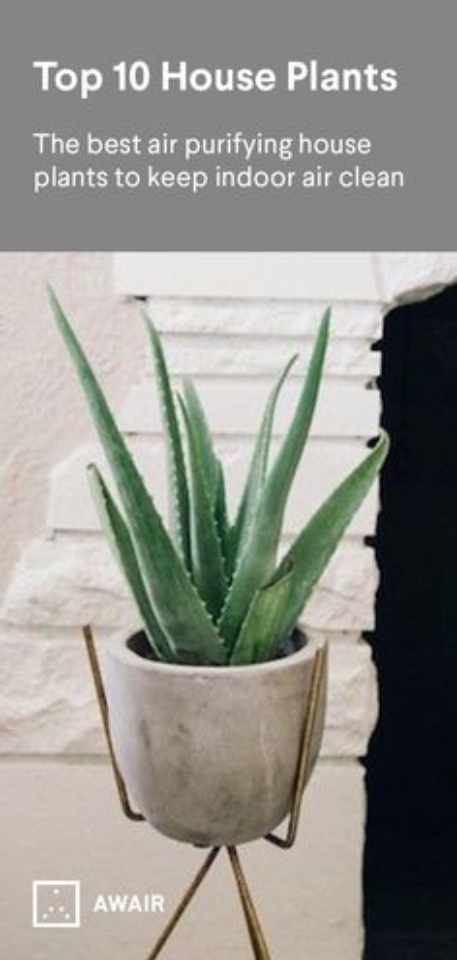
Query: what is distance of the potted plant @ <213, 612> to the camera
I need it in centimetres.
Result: Relative to the camera, the potted plant @ <213, 612> sits at a depth of 136.5 cm.
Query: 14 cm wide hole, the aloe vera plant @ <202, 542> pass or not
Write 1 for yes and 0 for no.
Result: 0
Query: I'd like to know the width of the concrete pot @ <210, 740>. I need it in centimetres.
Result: In reality, the concrete pot @ <210, 740> is 14.3 cm wide.
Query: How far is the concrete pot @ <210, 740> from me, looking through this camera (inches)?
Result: Along the camera's viewing axis, the concrete pot @ <210, 740> is 50.4 in out.
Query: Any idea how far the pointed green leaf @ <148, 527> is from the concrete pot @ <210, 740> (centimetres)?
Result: The estimated distance from the concrete pot @ <210, 740> to the pointed green leaf @ <148, 527> is 14.9 cm.
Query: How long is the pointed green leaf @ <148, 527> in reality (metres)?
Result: The longest measurement of the pointed green leaf @ <148, 527> is around 0.274 m.
